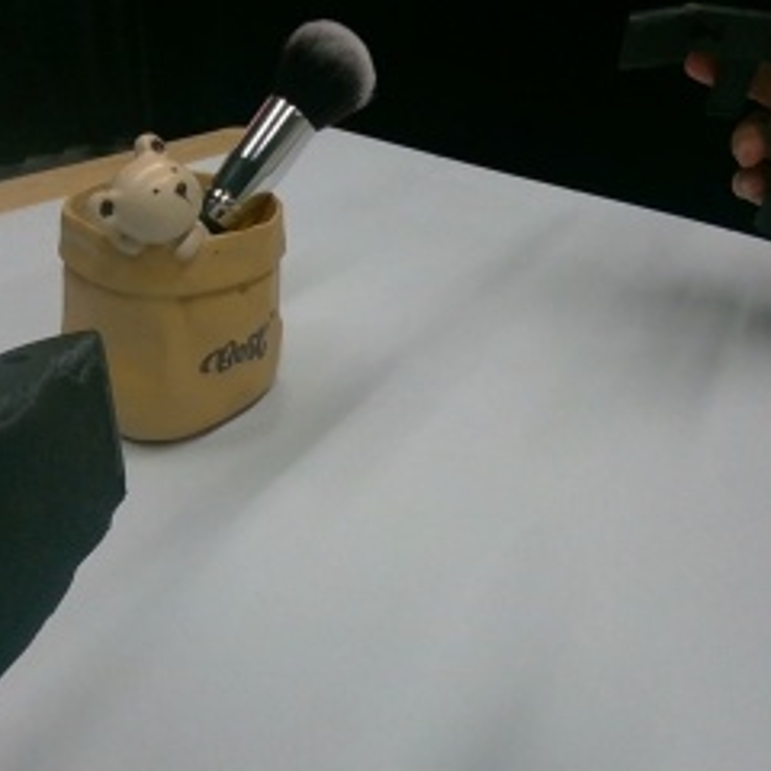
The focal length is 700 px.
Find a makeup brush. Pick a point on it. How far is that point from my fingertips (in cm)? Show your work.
Where the fingertips would meet: at (473, 398), depth ≈ 11.2 cm
Makeup brush: at (322, 81), depth ≈ 25.3 cm
Forward = object depth - fingertip depth = 25.3 - 11.2 = 14.1 cm
Right of the fingertips ≈ -4.2 cm
Down from the fingertips ≈ -11.3 cm
Distance = √(forward² + right² + down²) = √(14.1² + (-4.2)² + (-11.3)²) = 18.6 cm
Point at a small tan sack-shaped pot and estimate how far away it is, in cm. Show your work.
Position in the image: (181, 313)
Edges: (65, 314), (277, 314)
Size in pixels = 277 - 65 = 212 px
Real size ≈ 7.3 cm
Distance from the camera = focal length · real size / size in pixels = 700 · 7.3 / 212 = 24.1 cm
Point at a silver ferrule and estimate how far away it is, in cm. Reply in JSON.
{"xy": [281, 130], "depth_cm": 25.7}
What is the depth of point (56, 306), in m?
0.331
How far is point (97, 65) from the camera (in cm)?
213.3
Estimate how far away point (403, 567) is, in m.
0.224
